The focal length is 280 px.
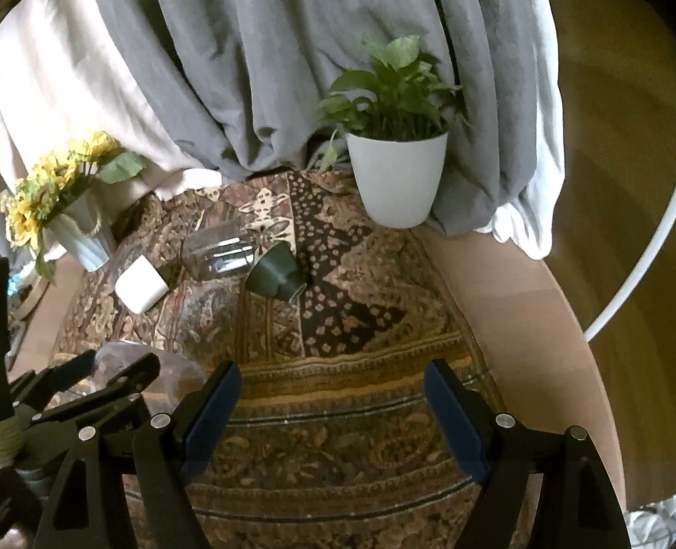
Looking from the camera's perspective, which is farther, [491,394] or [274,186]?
[274,186]

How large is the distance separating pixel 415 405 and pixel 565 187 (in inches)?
13.86

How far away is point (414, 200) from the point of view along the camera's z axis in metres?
0.383

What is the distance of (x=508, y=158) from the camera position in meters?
0.303

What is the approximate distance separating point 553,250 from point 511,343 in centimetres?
18.0

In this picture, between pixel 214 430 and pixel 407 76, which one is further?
pixel 407 76

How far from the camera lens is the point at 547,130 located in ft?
0.902

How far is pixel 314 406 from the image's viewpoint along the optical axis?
0.824ft

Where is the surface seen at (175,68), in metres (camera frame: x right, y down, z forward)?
(-0.256, -0.335, 0.306)

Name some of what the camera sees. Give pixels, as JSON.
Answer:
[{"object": "leafy plant", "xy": [396, 109]}]

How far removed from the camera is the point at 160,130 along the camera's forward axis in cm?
45.4

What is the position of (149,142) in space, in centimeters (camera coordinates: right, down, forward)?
(-37.1, -26.7, 42.6)

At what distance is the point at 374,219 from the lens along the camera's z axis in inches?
17.01

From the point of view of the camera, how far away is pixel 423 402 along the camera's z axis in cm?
24.3

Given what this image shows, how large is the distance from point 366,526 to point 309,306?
25.0 cm

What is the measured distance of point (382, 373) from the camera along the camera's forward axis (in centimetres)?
26.9

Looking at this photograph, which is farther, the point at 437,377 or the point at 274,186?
the point at 274,186

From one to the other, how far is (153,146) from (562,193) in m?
0.712
